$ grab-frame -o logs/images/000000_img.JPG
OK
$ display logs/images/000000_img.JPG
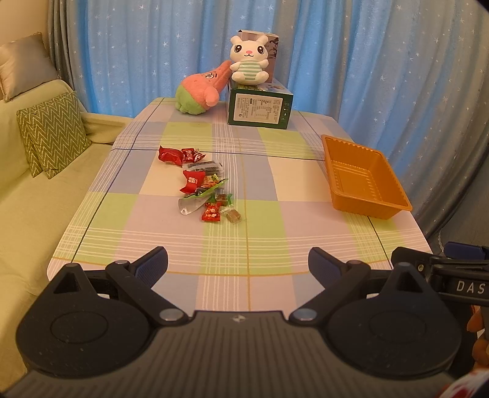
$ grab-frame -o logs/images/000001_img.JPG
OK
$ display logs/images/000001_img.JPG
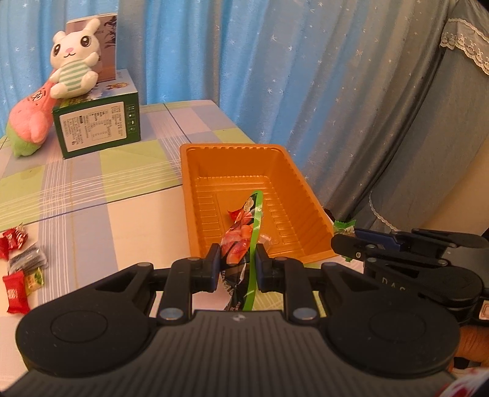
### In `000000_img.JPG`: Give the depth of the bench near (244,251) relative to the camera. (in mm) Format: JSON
{"estimate_mm": 378}

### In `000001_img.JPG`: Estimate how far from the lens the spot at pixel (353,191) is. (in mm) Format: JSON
{"estimate_mm": 1319}

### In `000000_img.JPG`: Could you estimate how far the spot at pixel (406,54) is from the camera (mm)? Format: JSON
{"estimate_mm": 669}

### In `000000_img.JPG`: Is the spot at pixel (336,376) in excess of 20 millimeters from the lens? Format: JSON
{"estimate": true}

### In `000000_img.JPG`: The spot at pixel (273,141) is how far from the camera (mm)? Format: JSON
{"estimate_mm": 676}

